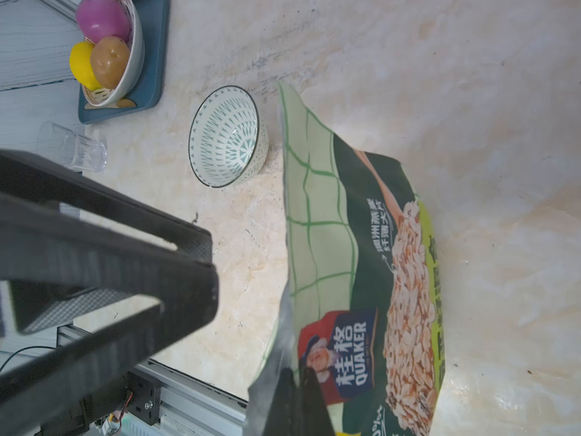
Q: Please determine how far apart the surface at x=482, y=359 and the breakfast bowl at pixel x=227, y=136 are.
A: 37.3 cm.
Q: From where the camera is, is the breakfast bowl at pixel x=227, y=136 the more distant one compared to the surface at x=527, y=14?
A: Yes.
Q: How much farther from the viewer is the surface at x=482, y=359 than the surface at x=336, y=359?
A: 11.6 cm.
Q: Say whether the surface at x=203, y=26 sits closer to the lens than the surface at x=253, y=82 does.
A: No.
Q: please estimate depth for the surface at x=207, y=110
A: 33.2 cm.
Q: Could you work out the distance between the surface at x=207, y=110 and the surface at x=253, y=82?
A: 8.4 cm.
